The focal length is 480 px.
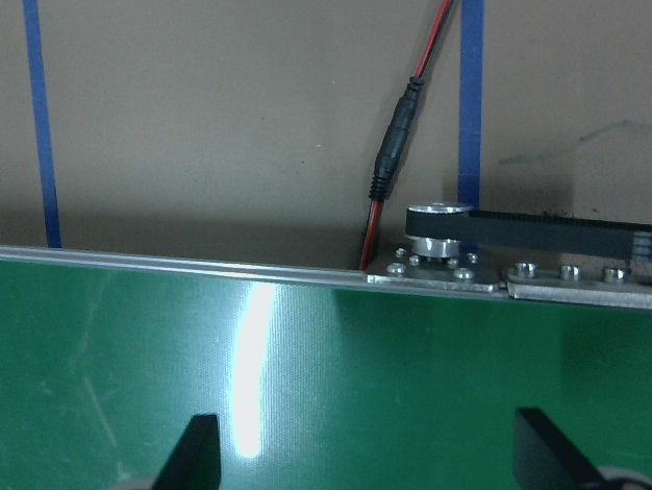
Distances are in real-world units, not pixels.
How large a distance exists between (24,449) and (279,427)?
0.138 metres

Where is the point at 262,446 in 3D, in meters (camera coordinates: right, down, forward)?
(-0.026, 0.084, 0.202)

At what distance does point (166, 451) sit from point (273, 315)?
8.6 centimetres

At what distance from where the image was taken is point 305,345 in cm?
18.8

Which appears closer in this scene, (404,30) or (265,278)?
(265,278)

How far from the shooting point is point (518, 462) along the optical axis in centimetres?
14.4

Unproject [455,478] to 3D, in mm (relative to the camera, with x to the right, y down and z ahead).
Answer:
(49, 88, 182)

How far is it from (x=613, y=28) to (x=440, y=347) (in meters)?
0.155

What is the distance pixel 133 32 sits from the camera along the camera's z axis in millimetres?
259

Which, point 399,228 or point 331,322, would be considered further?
point 399,228

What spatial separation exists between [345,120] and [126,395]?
0.537 feet

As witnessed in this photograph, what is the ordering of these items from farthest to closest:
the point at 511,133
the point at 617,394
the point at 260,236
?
1. the point at 260,236
2. the point at 511,133
3. the point at 617,394

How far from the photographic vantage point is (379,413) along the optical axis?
18.6 centimetres

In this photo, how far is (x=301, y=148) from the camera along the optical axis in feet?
0.804

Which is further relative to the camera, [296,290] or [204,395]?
[204,395]

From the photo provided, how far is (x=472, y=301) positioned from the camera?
168 millimetres

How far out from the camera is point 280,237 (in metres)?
0.255

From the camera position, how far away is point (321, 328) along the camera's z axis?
0.185 meters

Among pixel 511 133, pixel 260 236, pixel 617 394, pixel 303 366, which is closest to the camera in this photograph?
pixel 617 394

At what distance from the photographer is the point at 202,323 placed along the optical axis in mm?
199

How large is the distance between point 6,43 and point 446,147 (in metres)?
0.261

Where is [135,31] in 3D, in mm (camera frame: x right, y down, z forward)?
(-102, -115, 259)

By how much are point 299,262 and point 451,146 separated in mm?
96
